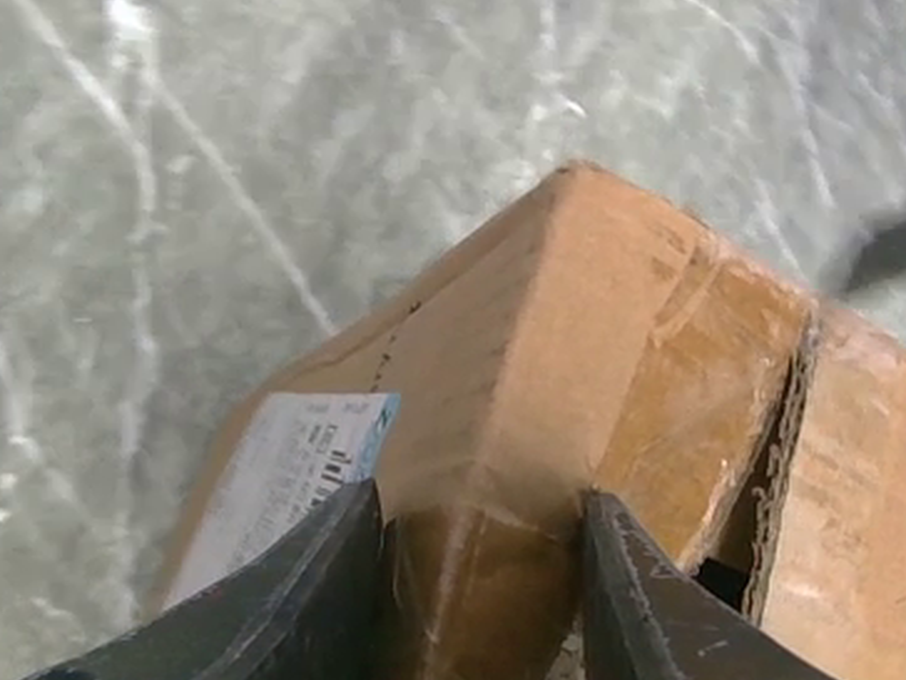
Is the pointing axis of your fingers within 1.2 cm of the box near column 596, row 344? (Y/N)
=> N.
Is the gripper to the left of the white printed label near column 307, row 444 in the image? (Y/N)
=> N.
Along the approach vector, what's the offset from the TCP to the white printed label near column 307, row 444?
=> Roughly 4.3 cm.
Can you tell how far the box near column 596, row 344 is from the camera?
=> Looks like 14.7 cm.
